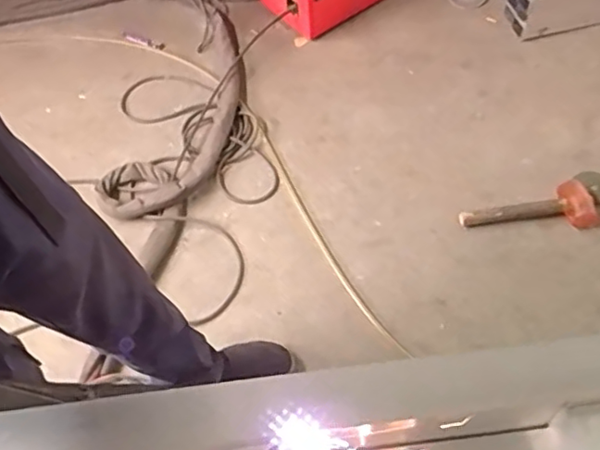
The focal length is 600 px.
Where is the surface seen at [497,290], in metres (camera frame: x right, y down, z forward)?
(0.445, 0.147, 1.383)

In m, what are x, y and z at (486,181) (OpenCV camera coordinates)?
(0.474, -0.109, 1.558)

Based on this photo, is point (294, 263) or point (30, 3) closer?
point (294, 263)

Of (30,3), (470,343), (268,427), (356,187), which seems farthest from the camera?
(30,3)

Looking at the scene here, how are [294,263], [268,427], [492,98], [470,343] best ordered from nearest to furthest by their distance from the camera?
[268,427] → [470,343] → [294,263] → [492,98]

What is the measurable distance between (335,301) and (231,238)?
30.4 centimetres

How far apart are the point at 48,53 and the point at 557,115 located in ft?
5.223

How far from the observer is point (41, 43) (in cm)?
199.9

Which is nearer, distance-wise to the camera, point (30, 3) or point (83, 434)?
point (83, 434)

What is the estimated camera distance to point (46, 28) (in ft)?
6.665

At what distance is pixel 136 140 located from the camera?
1.690 meters

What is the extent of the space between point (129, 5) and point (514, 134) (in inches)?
53.20

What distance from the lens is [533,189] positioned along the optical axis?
1.550m

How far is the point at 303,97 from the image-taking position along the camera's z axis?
1772 millimetres

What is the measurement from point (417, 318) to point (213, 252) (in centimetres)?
50.0

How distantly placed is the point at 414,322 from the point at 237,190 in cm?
55.9

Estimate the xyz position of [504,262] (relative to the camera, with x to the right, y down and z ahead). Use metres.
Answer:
(0.475, 0.087, 1.430)

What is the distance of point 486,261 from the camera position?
56.29 inches

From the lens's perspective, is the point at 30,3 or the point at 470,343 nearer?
the point at 470,343

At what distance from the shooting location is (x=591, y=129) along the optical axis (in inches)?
66.46

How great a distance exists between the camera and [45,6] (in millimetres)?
2104

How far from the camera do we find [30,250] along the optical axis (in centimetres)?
53.5

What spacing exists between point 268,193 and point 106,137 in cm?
51.9
